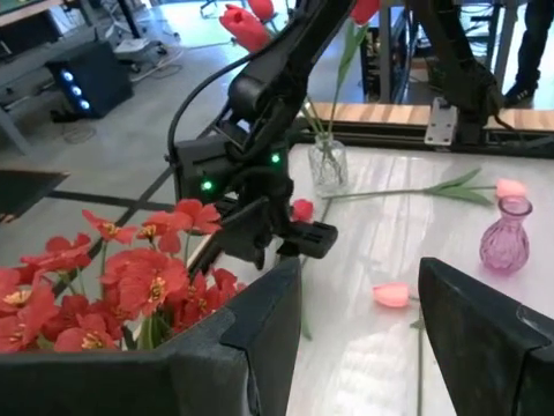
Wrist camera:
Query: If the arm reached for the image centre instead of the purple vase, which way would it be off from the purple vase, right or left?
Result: Left.
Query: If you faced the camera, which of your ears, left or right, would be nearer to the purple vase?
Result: Left.
